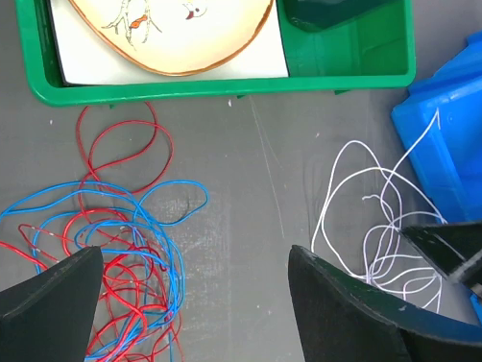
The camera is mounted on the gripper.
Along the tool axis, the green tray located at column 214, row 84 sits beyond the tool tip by 7 inches.
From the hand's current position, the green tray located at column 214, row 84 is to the right.
